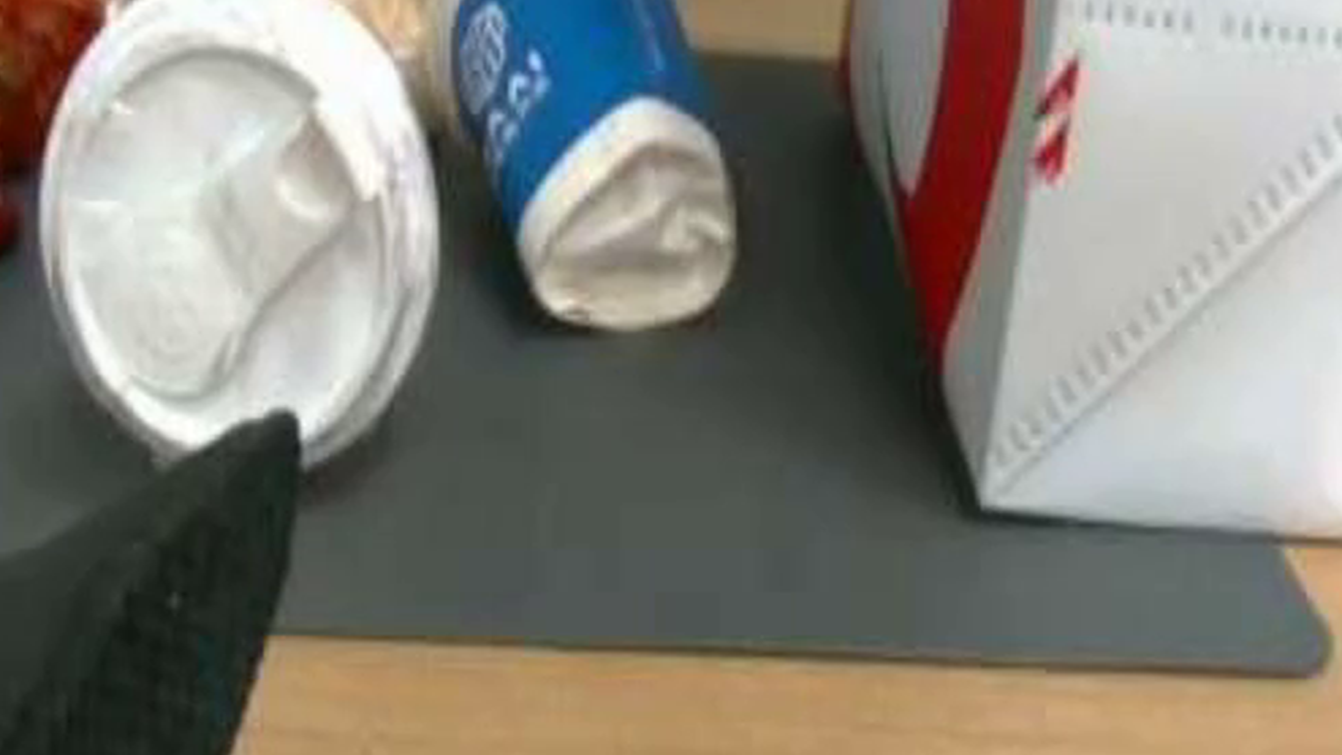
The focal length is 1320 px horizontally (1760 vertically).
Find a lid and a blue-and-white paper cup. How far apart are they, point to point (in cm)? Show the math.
Lid: pixel (234, 175), depth ≈ 29.5 cm
Blue-and-white paper cup: pixel (560, 61), depth ≈ 40.1 cm
Offset across the image ≈ 7.2 cm
Depth offset = 40.1 − 29.5 = 10.6 cm
Distance = √(offset across the image² + depth offset²) = √(7.2² + 10.6²) = 12.8 cm
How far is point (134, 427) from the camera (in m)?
0.309
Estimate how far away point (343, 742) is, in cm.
25.8
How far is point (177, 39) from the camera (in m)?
0.287
